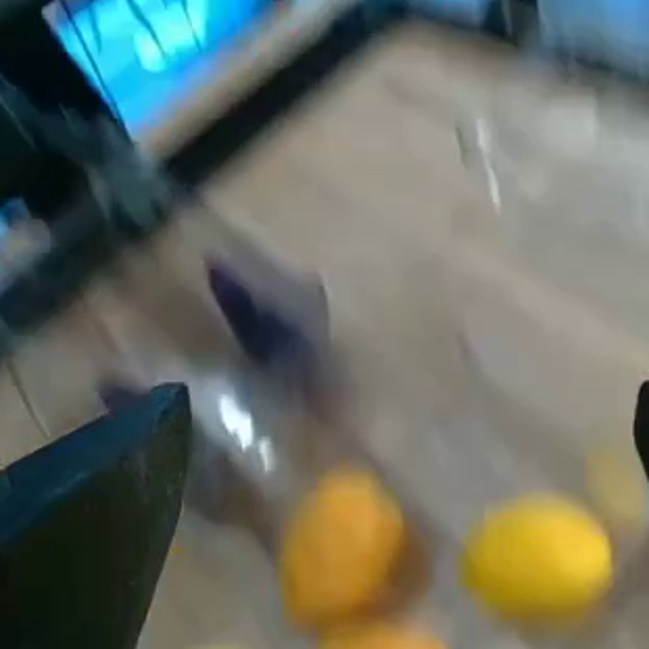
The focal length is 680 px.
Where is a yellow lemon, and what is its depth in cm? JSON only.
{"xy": [539, 566], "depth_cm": 29.3}
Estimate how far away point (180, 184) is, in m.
0.640
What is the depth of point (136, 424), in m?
0.089
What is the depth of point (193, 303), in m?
0.549
